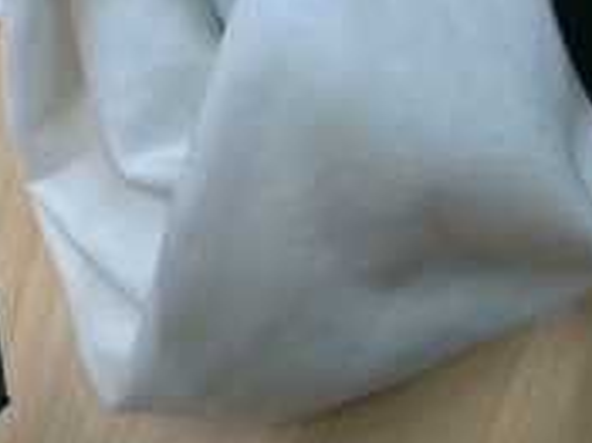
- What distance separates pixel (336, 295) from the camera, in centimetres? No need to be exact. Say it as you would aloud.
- eleven centimetres
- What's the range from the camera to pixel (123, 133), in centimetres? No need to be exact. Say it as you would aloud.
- twelve centimetres
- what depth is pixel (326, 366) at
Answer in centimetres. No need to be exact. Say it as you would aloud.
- twelve centimetres
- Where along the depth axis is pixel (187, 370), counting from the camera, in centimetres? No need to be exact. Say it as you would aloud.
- twelve centimetres
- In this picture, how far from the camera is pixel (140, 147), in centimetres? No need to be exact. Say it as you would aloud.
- twelve centimetres
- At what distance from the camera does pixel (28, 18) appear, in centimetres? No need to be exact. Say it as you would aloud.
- thirteen centimetres
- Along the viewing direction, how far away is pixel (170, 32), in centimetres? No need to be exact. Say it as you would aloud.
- twelve centimetres
